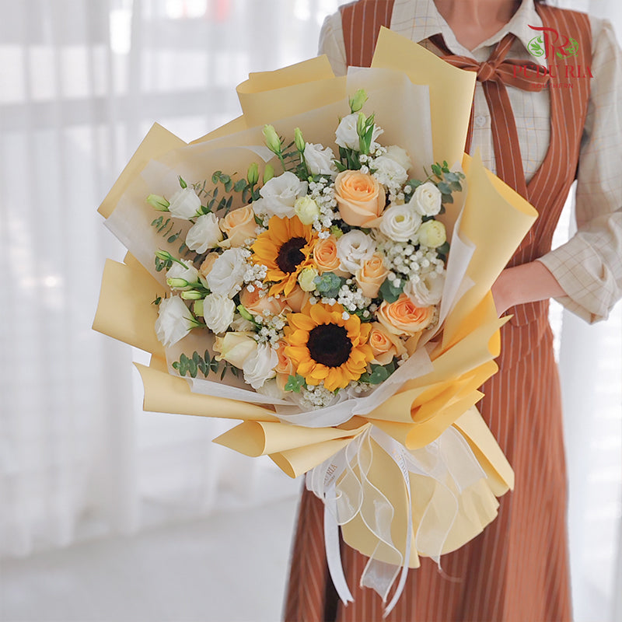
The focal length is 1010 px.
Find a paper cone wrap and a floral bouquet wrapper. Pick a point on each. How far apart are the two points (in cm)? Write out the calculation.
Paper cone wrap: at (443, 356), depth: about 111.4 cm
Floral bouquet wrapper: at (330, 294), depth: about 113.8 cm
Offset in the image plane: about 14.2 cm
Depth offset = 113.8 - 111.4 = 2.4 cm
Distance = sqrt(offset in the image plane^2 + depth offset^2) = sqrt(14.2^2 + 2.4^2) = 14.4 cm
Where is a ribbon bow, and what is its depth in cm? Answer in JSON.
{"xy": [500, 103], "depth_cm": 141.2}
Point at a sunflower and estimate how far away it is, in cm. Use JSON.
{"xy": [327, 345], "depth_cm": 115.1}
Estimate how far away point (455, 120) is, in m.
1.14
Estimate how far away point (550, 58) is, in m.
1.41
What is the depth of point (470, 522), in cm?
137.1
